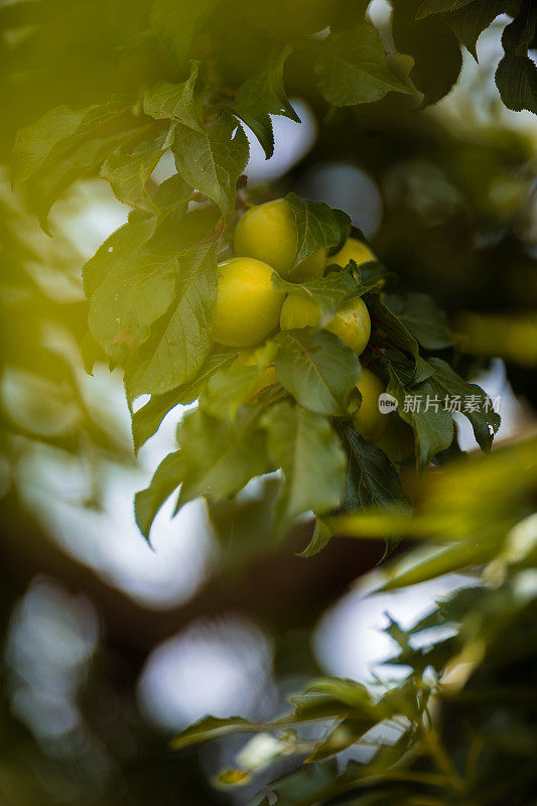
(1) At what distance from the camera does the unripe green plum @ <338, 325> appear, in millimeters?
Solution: 379 mm
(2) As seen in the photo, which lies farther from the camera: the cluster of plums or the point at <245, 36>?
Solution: The point at <245, 36>
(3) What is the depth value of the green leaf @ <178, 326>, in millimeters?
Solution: 381 mm
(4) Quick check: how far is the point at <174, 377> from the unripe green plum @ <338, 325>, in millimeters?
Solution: 66 mm
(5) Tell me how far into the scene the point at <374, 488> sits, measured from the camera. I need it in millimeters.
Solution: 380 mm
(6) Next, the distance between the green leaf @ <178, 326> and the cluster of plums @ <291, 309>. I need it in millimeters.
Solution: 45 mm
